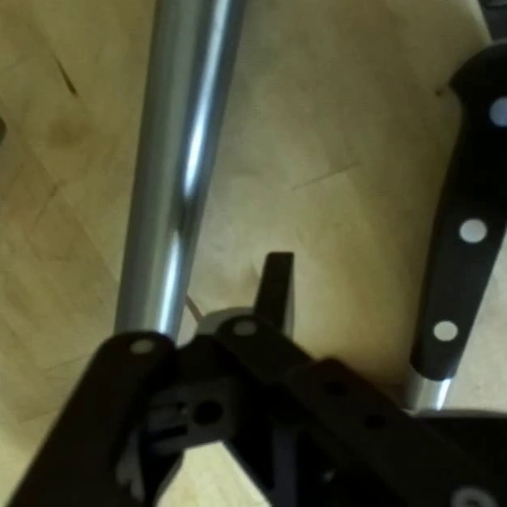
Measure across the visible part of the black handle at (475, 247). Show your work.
Physical size ≈ 9.5 cm
Endpoints: (459, 360), (506, 43)
Size in pixels = √((506 − 459)² + (360 − 43)²) = 320 px
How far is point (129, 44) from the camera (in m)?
0.171
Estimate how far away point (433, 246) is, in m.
0.171
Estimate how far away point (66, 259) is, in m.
0.200
